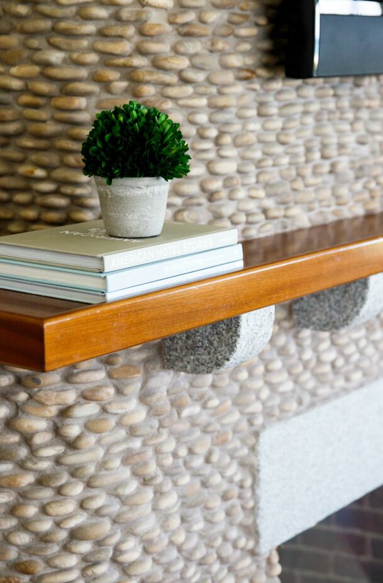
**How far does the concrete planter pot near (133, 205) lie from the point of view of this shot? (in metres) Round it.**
1.75

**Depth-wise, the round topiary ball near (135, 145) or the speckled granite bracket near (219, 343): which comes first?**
round topiary ball

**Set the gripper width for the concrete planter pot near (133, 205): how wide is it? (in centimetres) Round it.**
10

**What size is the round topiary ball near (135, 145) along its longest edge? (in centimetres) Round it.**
16

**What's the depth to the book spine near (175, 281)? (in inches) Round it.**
69

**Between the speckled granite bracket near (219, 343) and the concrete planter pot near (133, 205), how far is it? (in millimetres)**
411

